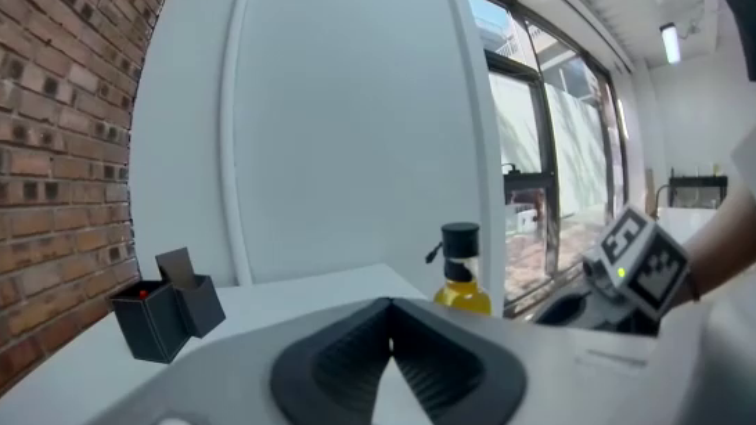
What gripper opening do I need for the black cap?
2.8 cm.

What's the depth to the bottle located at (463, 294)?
15.9 cm.

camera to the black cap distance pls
15.6 cm.

